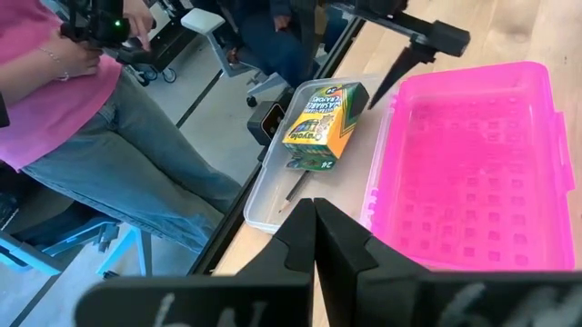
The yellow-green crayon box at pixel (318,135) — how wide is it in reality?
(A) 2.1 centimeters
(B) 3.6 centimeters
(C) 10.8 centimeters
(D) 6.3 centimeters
D
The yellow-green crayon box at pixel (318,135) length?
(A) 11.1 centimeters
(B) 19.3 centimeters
A
